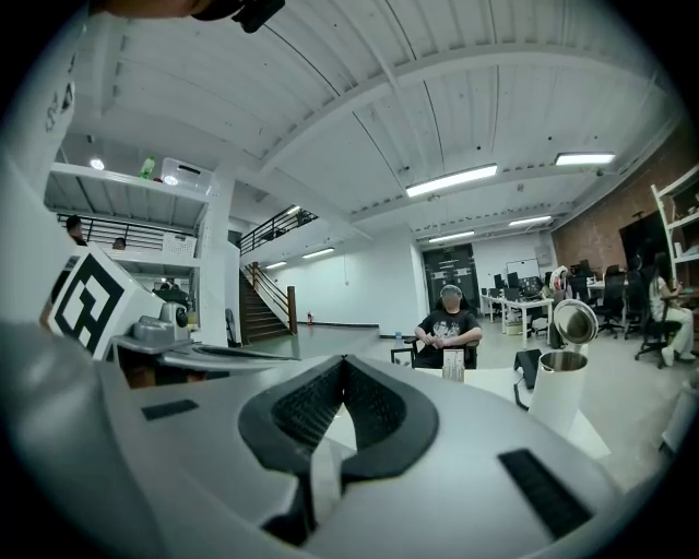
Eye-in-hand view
Which would the camera see as farther away: the spot at [384, 333] or the spot at [427, 361]? The spot at [384, 333] is further away.
Tell me the distance from the camera to the spot at [263, 340]. Somewhere near 3.40 m.
Report the depth value at the rack at [452, 364]. Roughly 0.61 m from the viewpoint.
